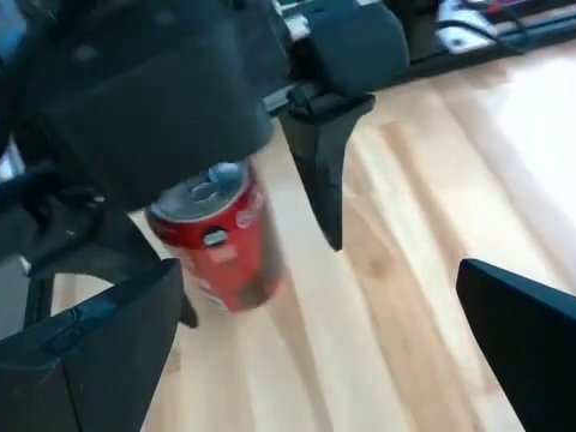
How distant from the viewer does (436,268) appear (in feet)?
0.929

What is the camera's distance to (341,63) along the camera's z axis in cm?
14.3

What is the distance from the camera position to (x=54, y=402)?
0.058 m

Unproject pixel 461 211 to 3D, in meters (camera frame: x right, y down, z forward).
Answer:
(0.136, -0.003, 0.305)

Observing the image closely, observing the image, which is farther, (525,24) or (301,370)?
(525,24)

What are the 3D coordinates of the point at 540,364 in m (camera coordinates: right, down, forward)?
(0.051, 0.030, 0.077)

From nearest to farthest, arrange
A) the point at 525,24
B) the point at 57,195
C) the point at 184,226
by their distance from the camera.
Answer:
the point at 57,195
the point at 184,226
the point at 525,24

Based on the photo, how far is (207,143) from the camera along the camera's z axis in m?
0.100

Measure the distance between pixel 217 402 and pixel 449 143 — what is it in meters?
0.277

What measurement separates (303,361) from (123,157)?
0.662 ft

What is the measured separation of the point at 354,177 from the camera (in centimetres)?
33.4

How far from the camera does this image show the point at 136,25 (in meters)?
0.089

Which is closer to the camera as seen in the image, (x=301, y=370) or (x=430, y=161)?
(x=301, y=370)

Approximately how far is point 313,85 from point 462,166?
219 millimetres

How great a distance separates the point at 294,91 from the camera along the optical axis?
0.522 ft

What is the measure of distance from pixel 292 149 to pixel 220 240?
58mm

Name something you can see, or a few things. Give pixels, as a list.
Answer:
- red can (219,246)

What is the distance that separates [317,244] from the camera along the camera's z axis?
11.98 inches
